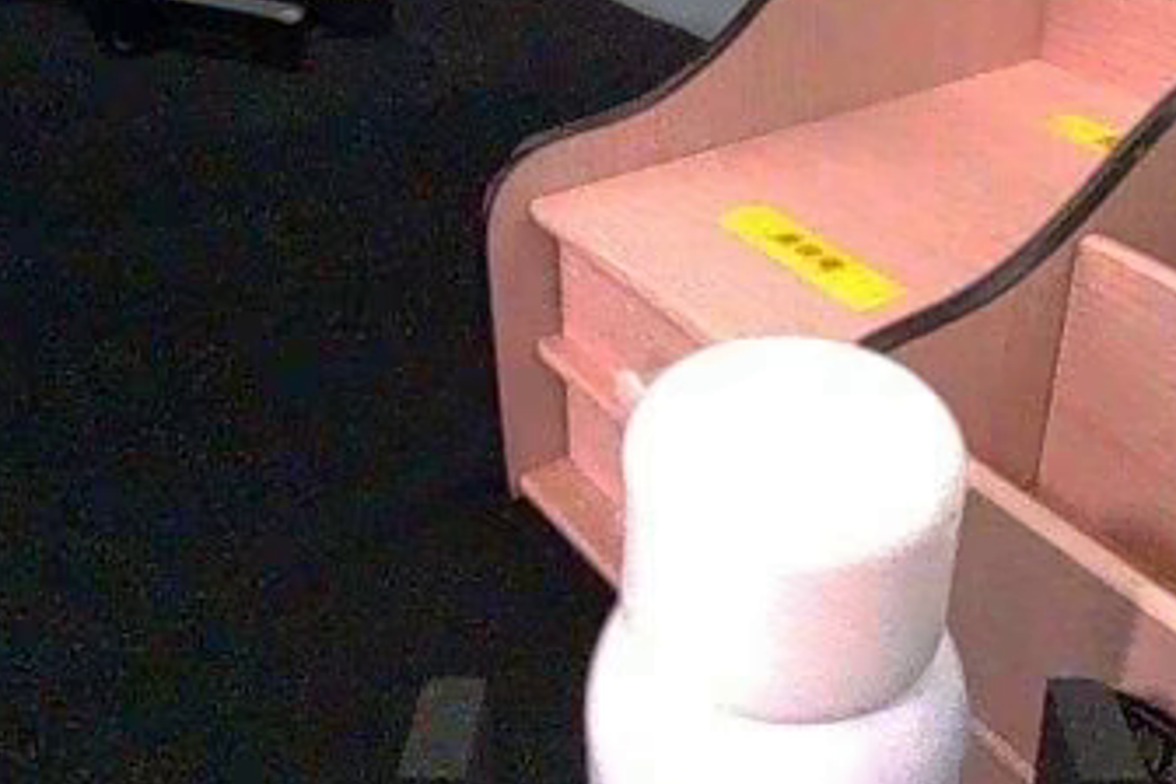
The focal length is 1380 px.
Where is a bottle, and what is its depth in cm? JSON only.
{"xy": [775, 687], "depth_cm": 13.6}
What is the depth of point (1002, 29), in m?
0.393
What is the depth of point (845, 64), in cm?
36.2
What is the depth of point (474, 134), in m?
0.556
